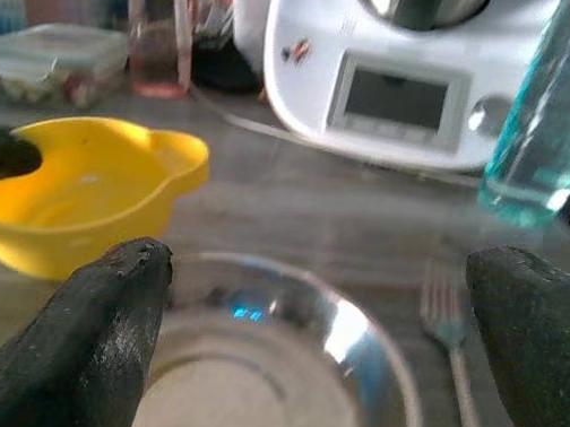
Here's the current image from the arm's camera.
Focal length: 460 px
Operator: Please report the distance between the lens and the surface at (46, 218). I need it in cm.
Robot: about 25.5 centimeters
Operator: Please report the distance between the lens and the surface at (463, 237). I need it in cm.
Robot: about 36.6 centimeters
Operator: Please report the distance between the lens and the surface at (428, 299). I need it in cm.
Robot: about 28.3 centimeters
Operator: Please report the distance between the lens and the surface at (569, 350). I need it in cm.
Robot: about 6.6 centimeters
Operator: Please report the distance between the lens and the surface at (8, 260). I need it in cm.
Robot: about 21.1 centimeters
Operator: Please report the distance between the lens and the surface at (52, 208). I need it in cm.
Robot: about 26.2 centimeters
